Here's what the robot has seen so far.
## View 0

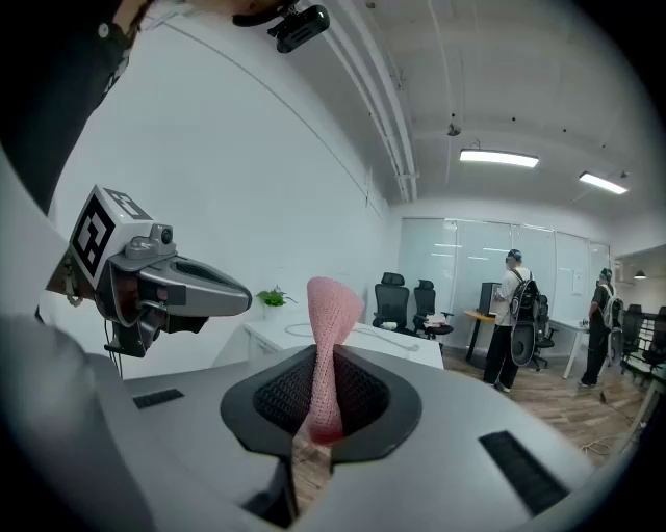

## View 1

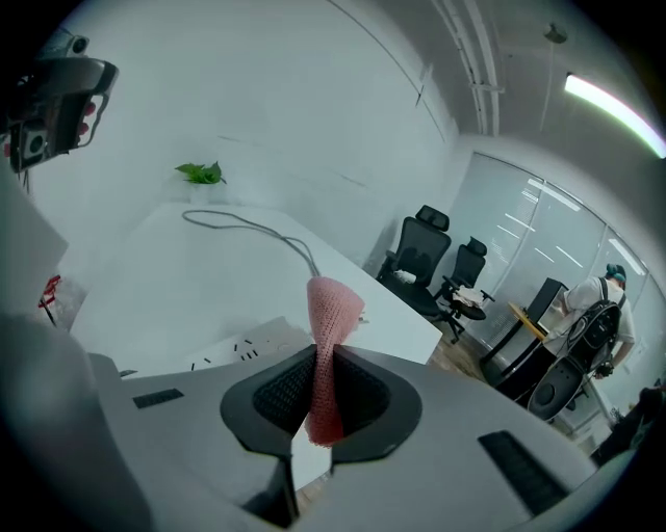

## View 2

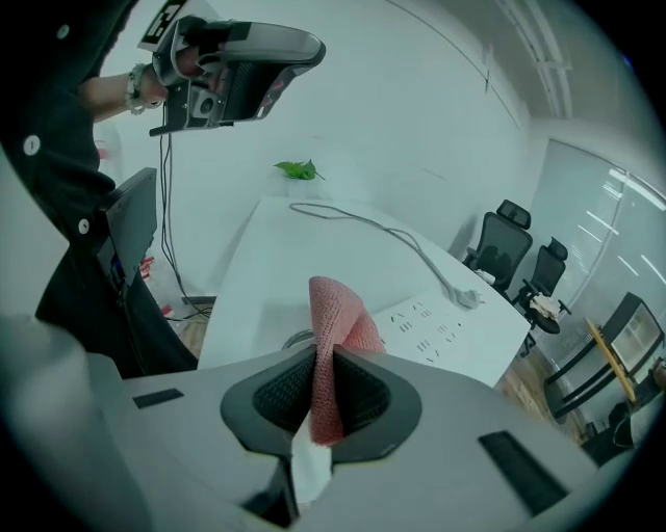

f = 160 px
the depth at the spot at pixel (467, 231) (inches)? Roughly 53.5 in.
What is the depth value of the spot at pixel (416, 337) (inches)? Roughly 5.7 in.
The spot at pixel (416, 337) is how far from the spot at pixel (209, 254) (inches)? Roughly 41.2 in.
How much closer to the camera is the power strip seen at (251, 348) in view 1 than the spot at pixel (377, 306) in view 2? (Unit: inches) 3.0 in.
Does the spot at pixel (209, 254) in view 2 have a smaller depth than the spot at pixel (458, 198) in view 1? Yep.
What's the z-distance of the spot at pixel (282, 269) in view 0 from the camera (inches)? Roughly 38.1 in.
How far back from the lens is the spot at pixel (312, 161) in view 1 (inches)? Roughly 31.9 in.
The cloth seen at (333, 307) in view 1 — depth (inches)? Roughly 4.5 in.
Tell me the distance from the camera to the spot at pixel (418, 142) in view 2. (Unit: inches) Roughly 29.5 in.
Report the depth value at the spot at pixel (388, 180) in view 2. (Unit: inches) Roughly 33.6 in.
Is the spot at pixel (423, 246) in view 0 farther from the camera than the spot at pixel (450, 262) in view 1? Yep.
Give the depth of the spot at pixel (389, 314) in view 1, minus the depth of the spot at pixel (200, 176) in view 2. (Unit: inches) -9.7 in.
